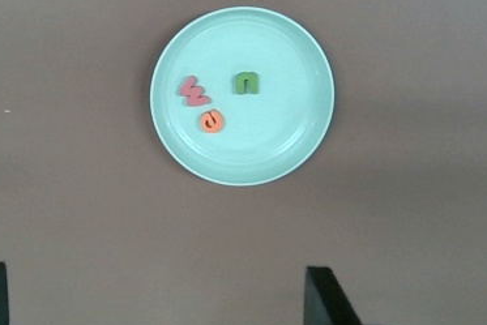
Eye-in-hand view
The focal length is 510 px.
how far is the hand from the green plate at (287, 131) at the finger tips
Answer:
16.7 in
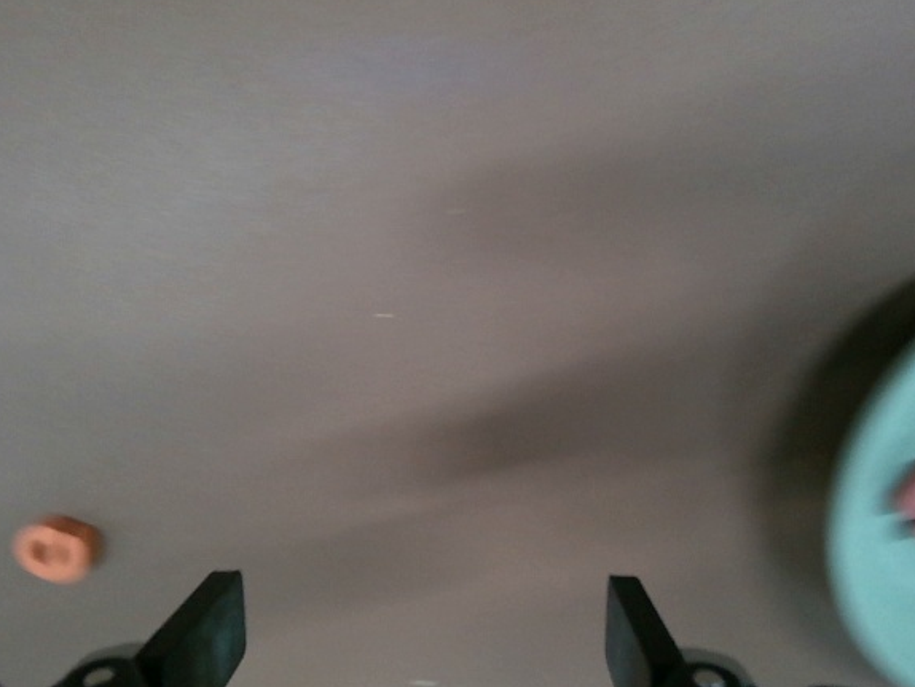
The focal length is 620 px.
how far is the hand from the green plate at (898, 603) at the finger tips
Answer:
7.6 in
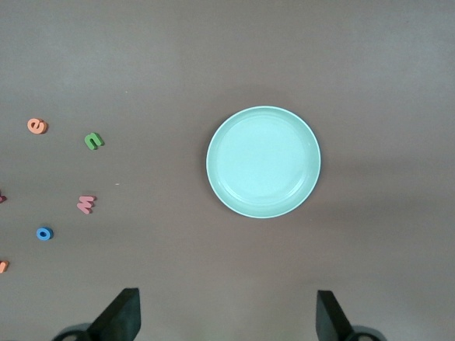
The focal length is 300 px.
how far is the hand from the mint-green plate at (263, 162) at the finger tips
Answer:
15.5 in
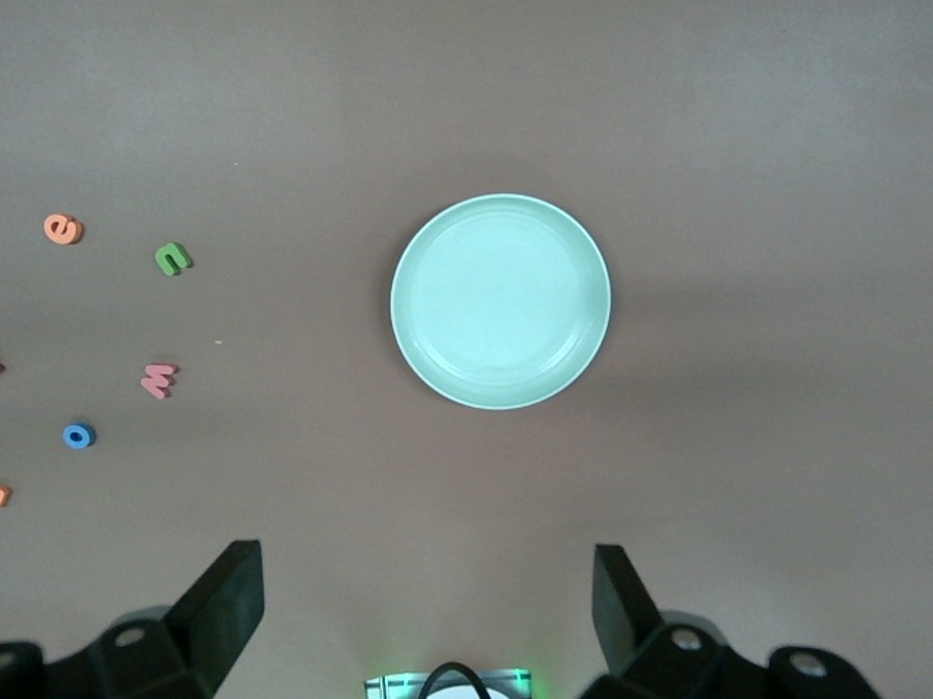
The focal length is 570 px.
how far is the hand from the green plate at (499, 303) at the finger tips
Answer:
14.9 in
